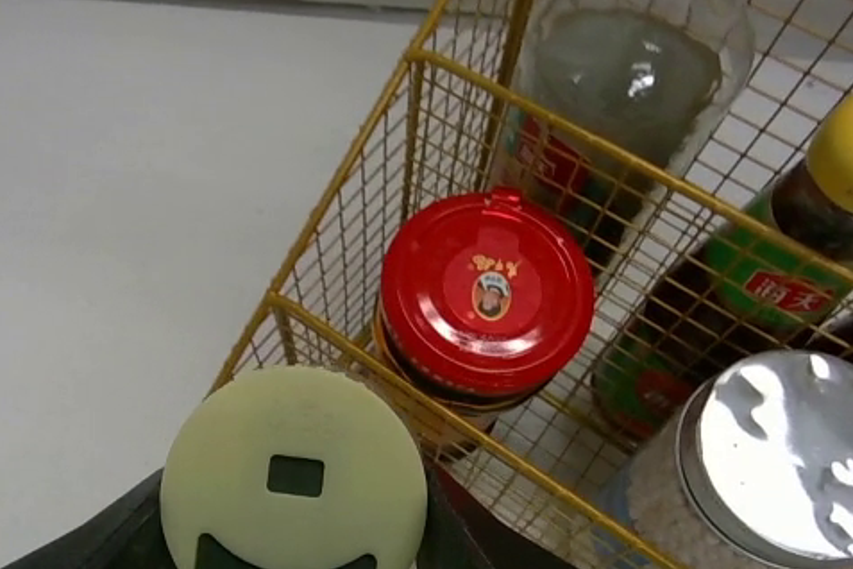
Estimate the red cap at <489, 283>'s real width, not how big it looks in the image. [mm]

64

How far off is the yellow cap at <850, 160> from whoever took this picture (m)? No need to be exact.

0.16

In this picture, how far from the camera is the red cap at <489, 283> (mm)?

212

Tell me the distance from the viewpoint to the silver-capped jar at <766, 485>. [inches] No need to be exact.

7

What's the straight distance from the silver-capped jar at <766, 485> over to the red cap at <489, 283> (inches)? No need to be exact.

4

